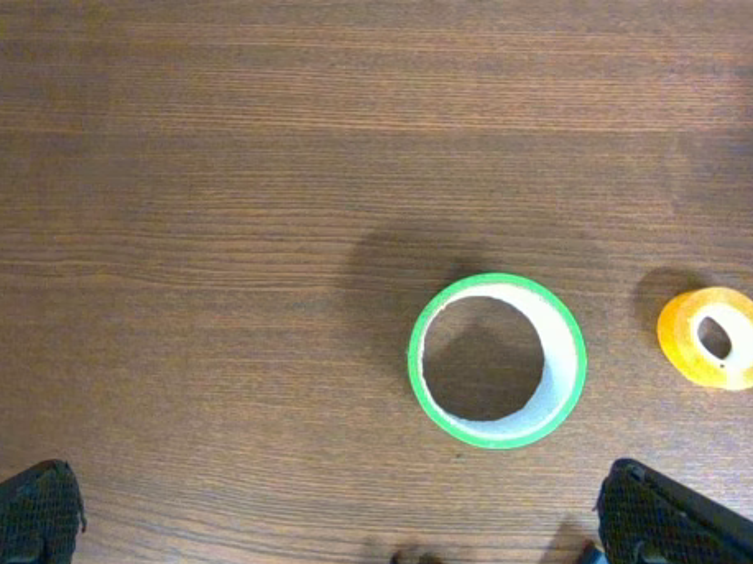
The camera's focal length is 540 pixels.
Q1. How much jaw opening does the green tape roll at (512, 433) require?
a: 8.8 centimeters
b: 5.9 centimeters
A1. a

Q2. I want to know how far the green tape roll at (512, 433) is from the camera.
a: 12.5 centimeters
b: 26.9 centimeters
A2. b

